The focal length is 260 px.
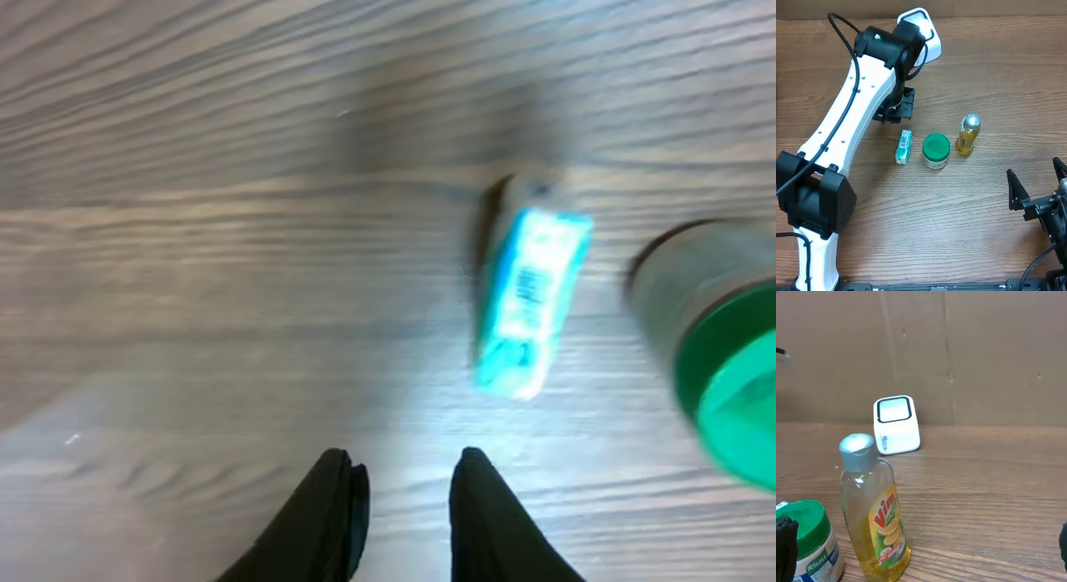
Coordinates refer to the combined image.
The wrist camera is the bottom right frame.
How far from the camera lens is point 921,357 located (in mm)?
613

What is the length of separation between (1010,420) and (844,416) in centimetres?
46.0

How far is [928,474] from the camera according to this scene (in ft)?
1.53

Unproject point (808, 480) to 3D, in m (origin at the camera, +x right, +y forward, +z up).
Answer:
(-0.210, 0.502, -0.083)

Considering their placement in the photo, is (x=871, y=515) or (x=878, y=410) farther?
(x=878, y=410)

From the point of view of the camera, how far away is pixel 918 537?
33.9 centimetres

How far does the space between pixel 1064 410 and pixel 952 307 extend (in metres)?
0.33

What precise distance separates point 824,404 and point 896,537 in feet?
1.96

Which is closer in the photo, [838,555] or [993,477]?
[838,555]

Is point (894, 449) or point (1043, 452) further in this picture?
point (894, 449)

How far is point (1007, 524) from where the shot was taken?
1.104 ft

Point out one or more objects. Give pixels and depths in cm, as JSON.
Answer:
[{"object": "scanner", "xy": [895, 424], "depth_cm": 53.8}, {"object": "jar", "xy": [808, 542], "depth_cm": 25.5}, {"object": "bottle", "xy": [873, 509], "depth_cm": 24.4}]

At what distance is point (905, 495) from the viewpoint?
42.2cm

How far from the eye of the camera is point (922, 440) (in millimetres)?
595

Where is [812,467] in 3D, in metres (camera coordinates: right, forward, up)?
(-0.223, 0.547, -0.064)

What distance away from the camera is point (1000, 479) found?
423 millimetres

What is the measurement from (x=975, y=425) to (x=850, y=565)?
42.6 centimetres

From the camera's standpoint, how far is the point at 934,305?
553 millimetres
